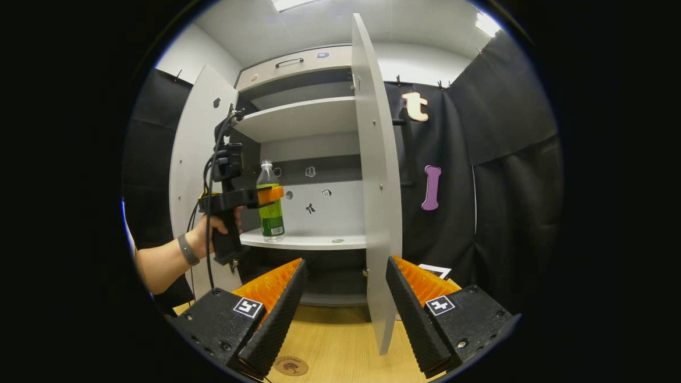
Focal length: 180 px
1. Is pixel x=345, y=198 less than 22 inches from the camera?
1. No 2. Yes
1
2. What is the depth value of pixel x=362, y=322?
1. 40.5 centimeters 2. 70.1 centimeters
1
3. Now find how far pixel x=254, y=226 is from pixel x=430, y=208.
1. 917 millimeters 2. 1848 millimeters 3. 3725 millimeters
1
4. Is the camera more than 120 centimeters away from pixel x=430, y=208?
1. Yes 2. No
2
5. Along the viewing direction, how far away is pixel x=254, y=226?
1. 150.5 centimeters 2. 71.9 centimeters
2
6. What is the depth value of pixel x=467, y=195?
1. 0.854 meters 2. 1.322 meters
1
